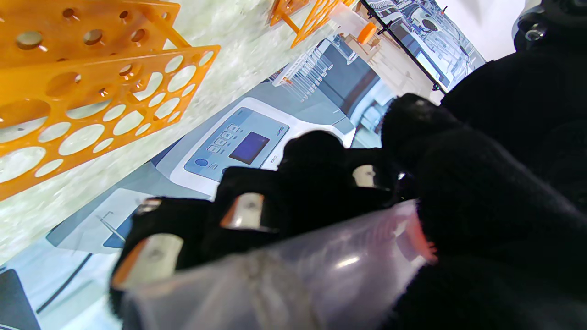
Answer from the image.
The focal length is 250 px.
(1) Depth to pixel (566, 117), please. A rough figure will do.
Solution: That's 14 centimetres.
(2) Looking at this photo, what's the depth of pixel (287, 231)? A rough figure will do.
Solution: Around 8 centimetres.
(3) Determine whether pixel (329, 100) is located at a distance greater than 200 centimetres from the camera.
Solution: no
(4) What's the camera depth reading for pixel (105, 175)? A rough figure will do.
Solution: Depth: 36 centimetres.
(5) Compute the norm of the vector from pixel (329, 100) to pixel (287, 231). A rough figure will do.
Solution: I'd say 115 centimetres.
